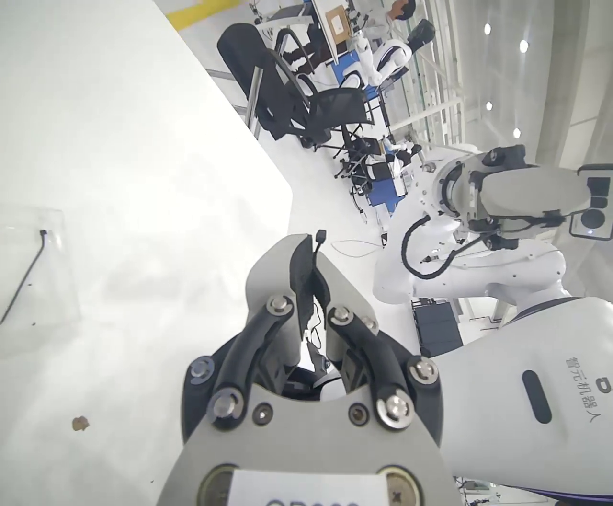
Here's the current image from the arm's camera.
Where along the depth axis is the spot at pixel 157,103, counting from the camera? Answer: Somewhere near 32.6 centimetres.
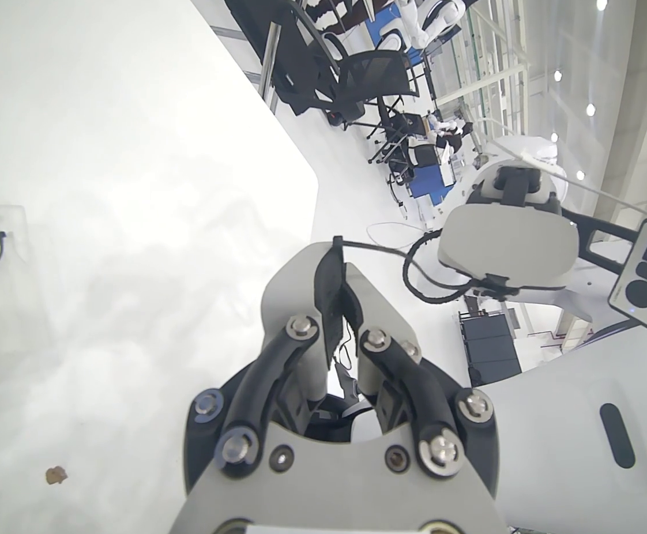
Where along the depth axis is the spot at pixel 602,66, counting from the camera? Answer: Somewhere near 314.0 centimetres.
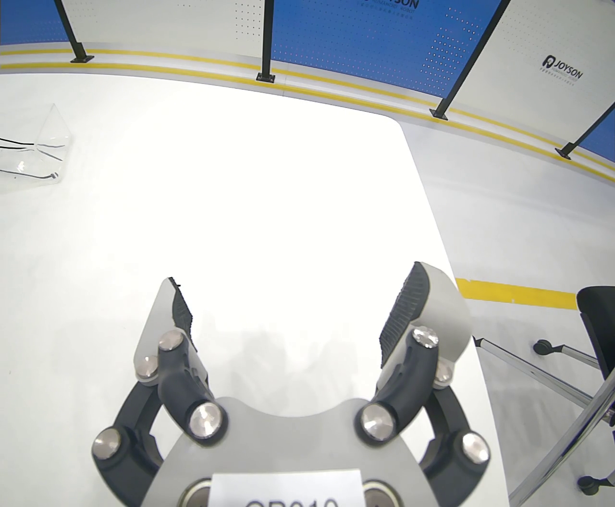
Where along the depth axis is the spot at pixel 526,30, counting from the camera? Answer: Somewhere near 142.0 centimetres.
